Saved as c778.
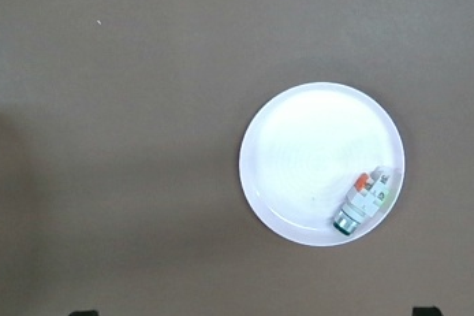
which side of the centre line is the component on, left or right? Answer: right
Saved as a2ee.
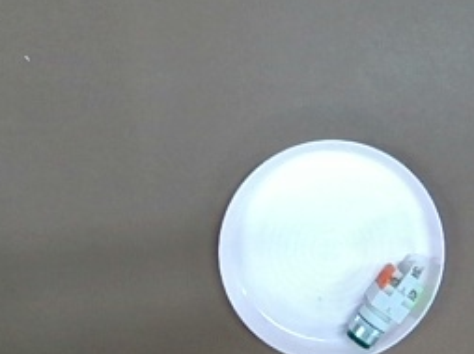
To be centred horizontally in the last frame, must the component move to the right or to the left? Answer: left
